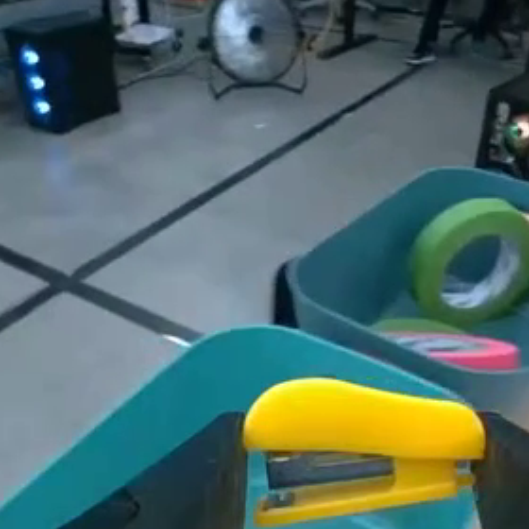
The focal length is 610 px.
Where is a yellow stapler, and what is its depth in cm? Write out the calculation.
Location: (371, 448)
Edge pixels: (266, 456), (481, 422)
Size in the image = sqrt((481 - 266)^2 + (456 - 422)^2) = 218 px
Real size: about 3.6 cm
Depth = focal length * real size / size in the image = 610 * 3.6 / 218 = 10.1 cm
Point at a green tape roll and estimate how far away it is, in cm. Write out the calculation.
Location: (463, 305)
Edge pixels: (423, 313), (522, 214)
Size in the image = sqrt((522 - 423)^2 + (313 - 214)^2) = 140 px
Real size: about 11.8 cm
Depth = focal length * real size / size in the image = 610 * 11.8 / 140 = 51.4 cm
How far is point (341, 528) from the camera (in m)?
0.405
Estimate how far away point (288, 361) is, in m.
0.386
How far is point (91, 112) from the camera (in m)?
3.256
